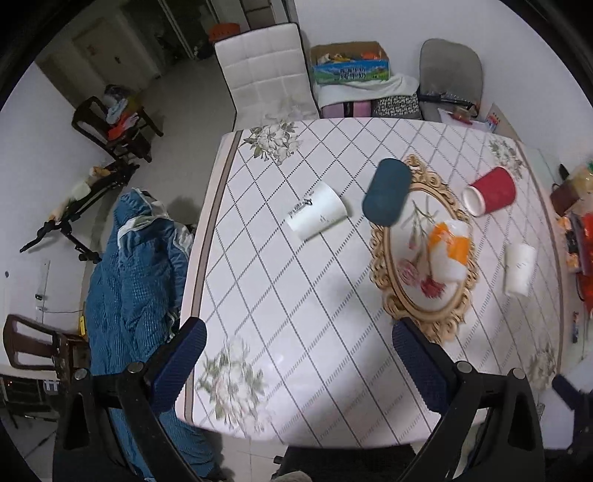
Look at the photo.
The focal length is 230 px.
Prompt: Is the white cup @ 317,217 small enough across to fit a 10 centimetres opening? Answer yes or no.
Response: yes

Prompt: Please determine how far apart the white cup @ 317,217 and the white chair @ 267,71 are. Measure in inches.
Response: approx. 37.8 inches

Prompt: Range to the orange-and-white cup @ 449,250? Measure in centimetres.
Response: approx. 28.5 centimetres

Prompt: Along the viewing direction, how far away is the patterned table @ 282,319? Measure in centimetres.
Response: approx. 36.6 centimetres

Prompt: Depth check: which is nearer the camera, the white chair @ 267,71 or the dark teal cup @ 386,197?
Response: the dark teal cup

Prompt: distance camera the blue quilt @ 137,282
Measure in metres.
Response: approx. 0.690 metres

